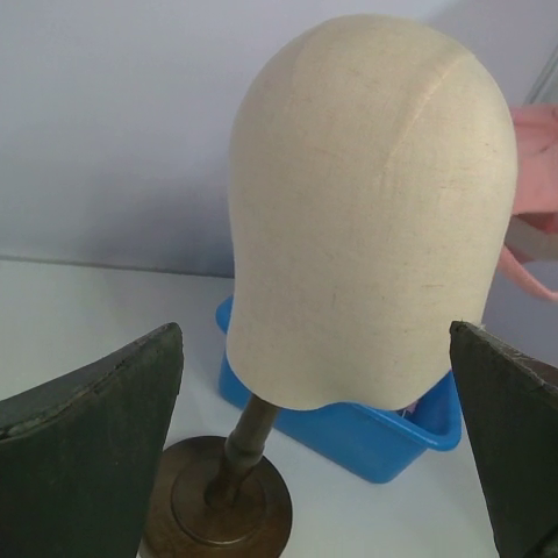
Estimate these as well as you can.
Relative to the hand, does the pink hat located at (557, 209) fall on the left or right?
Right
How far ahead of your fingertips is the pink hat located at (557, 209), counting only the way the gripper faces (cm)? A rough figure will do. Don't use digits.
Eighteen centimetres
